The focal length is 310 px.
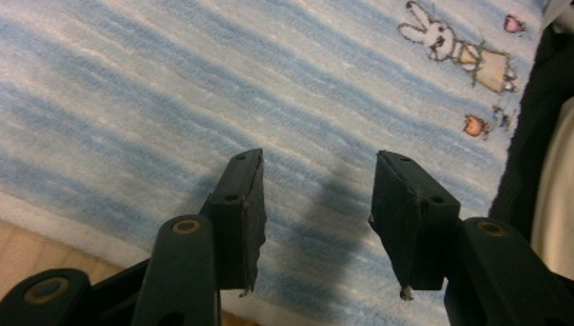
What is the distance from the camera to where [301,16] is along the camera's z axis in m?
0.116

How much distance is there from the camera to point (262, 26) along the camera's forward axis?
114mm

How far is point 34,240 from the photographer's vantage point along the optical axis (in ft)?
0.331

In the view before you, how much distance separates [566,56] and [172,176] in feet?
0.822

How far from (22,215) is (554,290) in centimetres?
14.1

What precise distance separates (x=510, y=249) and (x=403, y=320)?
6.5cm

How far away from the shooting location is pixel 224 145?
11.1 centimetres

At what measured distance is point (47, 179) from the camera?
0.105 metres

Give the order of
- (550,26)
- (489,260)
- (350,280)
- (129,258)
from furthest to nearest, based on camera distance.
(550,26) > (350,280) > (129,258) > (489,260)

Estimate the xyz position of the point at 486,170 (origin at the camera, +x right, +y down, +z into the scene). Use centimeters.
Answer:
(9.4, 0.4, 14.4)

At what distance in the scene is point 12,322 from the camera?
4.9 cm

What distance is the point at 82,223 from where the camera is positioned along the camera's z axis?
106mm

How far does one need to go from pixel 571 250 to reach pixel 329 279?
12.2 cm

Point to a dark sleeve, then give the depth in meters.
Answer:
(537, 123), 0.179 meters

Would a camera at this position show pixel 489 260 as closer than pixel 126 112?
Yes

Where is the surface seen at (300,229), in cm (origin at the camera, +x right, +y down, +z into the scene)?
(0.5, 2.2, 10.5)

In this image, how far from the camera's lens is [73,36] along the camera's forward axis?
0.114 meters

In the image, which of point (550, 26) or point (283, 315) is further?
point (550, 26)
